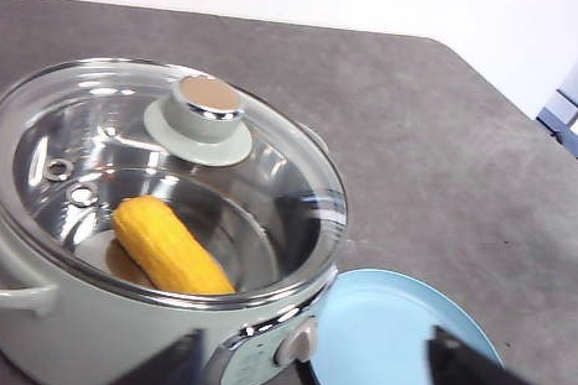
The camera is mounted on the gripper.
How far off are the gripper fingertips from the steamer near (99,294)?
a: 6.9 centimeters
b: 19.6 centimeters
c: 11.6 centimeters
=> b
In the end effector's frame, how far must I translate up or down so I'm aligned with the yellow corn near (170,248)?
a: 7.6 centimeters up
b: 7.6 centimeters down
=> b
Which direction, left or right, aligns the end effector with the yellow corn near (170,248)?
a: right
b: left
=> b
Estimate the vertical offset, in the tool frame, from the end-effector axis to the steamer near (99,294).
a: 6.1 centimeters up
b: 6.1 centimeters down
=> b
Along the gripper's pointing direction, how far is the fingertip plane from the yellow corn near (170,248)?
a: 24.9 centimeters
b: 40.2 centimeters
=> a
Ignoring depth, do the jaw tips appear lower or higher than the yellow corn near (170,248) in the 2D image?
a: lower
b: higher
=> a
